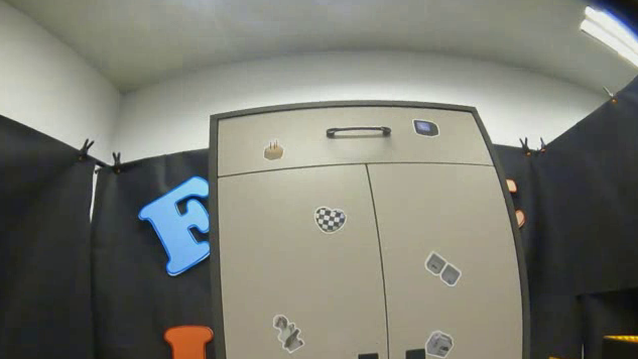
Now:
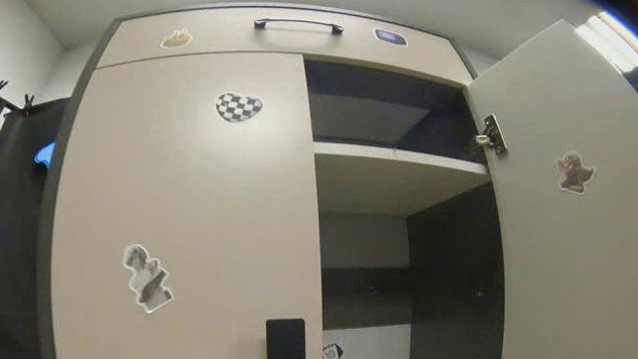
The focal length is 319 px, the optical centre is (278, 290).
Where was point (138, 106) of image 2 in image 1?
[263, 218]
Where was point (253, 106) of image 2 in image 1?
[339, 218]
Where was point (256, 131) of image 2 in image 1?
[344, 238]
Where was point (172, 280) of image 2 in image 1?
[303, 334]
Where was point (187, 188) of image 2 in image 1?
[307, 278]
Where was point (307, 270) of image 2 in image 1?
[379, 324]
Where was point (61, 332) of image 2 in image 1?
out of view
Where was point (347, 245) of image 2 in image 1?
hidden
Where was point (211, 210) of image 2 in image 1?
[323, 292]
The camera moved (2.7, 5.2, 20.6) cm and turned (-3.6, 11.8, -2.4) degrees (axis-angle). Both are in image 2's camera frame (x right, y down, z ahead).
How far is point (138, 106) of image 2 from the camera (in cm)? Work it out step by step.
Same point in image 1: (263, 218)
Lens distortion: too large to triangulate
Depth by eye ~ 24.5 cm
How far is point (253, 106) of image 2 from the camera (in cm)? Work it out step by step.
Same point in image 1: (339, 218)
Lens distortion: too large to triangulate
Depth by eye ~ 26.2 cm
